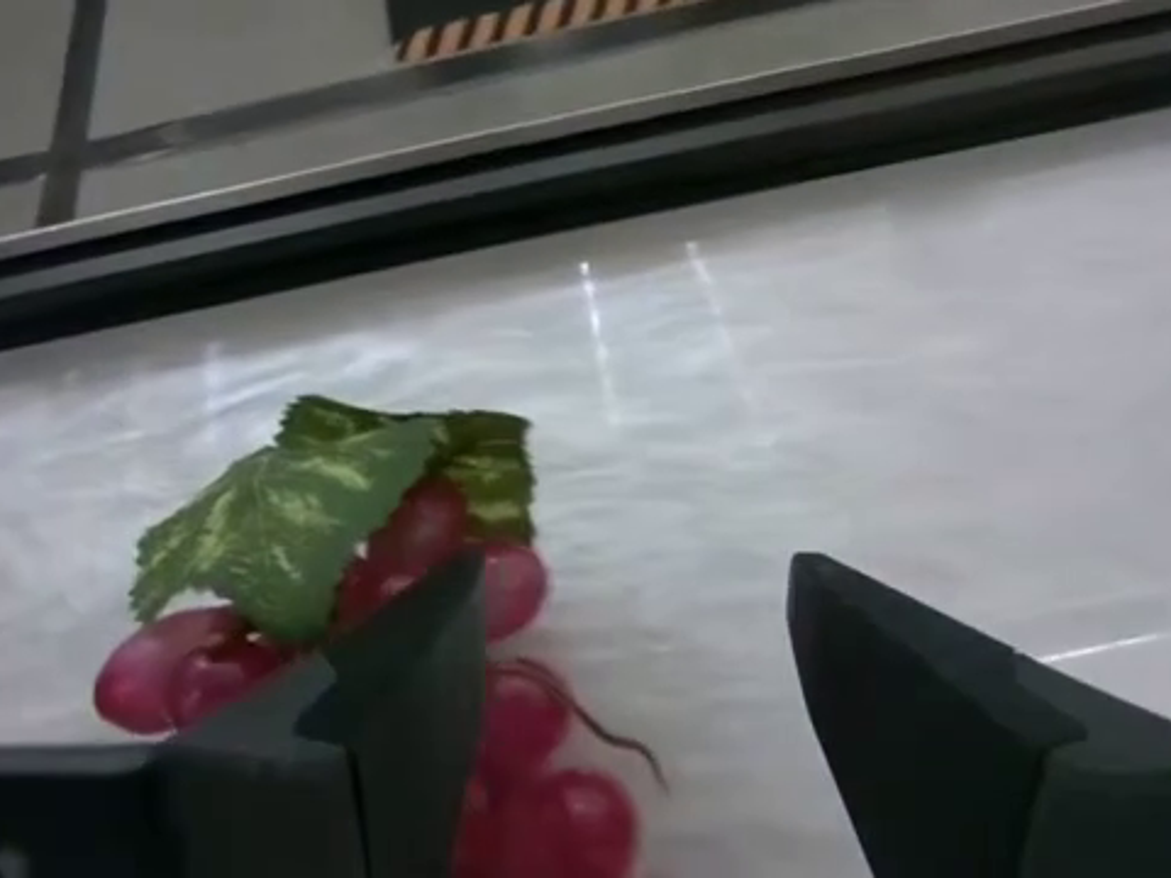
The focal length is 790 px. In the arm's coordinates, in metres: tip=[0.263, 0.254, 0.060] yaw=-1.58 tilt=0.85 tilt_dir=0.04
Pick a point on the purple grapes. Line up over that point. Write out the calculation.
Purple grapes: at (520, 723)
Spot straight below the gripper: (636, 668)
Error right in the picture: about -0.018 m
Error up in the picture: about -0.016 m
Picture right, in the arm's axes = (cos(yaw), sin(yaw)) = (cos(-1.58), sin(-1.58)) = (-0.009, -1.000)
Picture up, in the arm's axes = (-sin(yaw), cos(yaw)) = (1.000, -0.009)
Move = error right * picture right + error up * picture up = -0.018 * (-0.009, -1.000) + (-0.016) * (1.000, -0.009) = (-0.016, 0.018) m
Goal = tip + move = (0.263, 0.254) + (-0.016, 0.018) = (0.247, 0.272) m
Length of the move = sqrt((-0.016)^2 + 0.018^2) = 0.024 m
Lined up already (within 0.02 m)? 0.024 >= 0.02, so no
